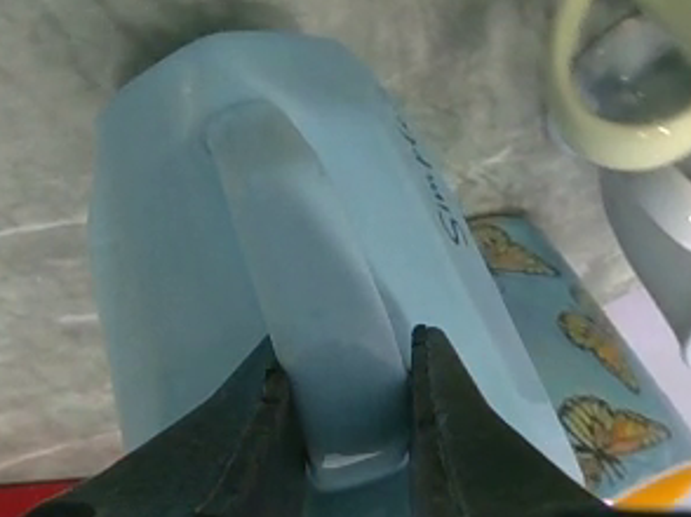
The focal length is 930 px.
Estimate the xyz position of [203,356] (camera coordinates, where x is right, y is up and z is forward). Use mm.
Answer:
(-22, -15, 143)

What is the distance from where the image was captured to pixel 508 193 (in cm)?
34.4

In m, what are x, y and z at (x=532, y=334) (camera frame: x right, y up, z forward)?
(0.063, -0.026, 0.309)

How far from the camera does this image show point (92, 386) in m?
0.32

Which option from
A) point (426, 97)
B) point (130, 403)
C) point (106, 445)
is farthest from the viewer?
point (106, 445)

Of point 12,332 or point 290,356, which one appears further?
point 12,332

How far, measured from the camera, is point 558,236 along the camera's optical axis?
0.39 metres

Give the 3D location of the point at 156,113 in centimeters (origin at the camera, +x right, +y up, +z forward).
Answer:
(-3.7, 2.8, 18.1)

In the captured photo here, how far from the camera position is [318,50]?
0.652ft

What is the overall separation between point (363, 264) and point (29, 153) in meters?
0.13

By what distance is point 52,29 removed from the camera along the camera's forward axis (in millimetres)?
205

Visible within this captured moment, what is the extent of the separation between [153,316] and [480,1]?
0.487 ft

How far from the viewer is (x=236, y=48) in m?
0.19

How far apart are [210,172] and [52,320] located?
14.3 cm

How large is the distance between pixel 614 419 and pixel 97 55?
0.624 ft

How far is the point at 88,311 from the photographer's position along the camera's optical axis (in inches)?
11.38

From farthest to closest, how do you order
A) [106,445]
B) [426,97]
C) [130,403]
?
[106,445]
[426,97]
[130,403]

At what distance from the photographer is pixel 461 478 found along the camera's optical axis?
0.276ft

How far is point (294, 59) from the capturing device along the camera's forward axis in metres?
0.19

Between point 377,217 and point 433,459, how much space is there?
80mm

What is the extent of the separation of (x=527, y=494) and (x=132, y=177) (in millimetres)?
115

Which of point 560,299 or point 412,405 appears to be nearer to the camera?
point 412,405

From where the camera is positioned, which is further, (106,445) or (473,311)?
(106,445)
